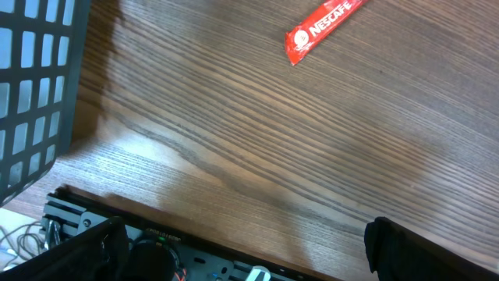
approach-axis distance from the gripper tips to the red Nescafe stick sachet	219 millimeters.
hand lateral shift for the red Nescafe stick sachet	Right: 61 millimeters.
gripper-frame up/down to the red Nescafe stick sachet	Up: 56 millimeters.
